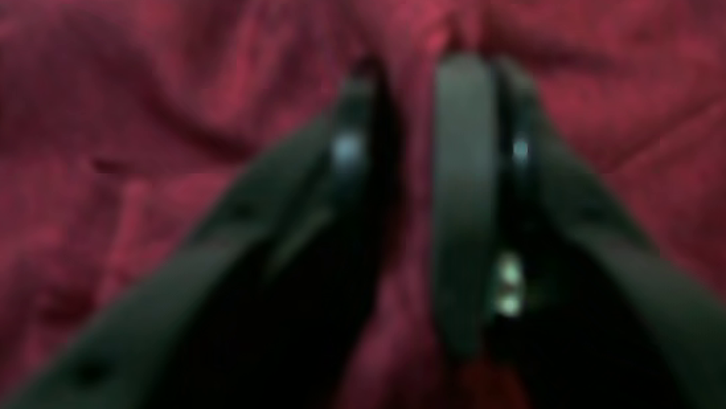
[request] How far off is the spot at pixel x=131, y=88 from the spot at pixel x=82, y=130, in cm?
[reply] Approximately 1.4 centimeters
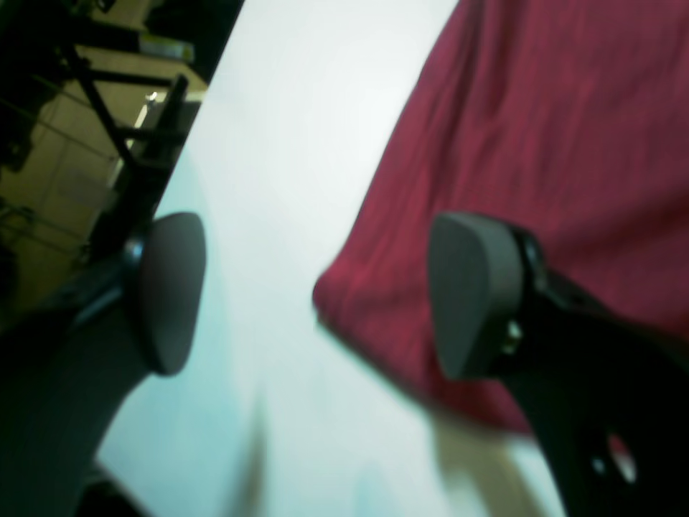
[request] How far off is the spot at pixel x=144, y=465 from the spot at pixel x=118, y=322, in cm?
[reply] Approximately 17.5 centimeters
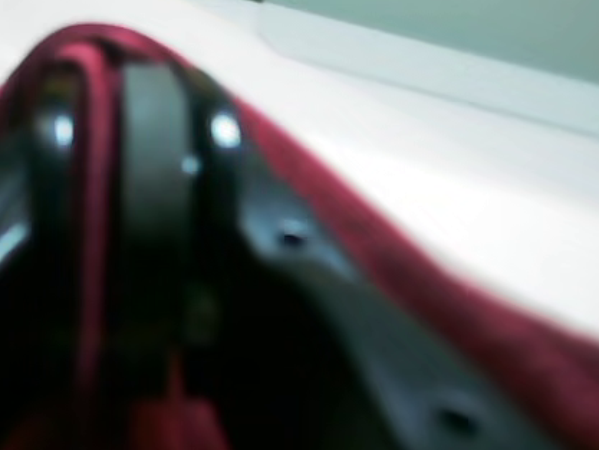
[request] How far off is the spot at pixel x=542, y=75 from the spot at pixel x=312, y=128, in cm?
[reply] Approximately 18.8 centimeters
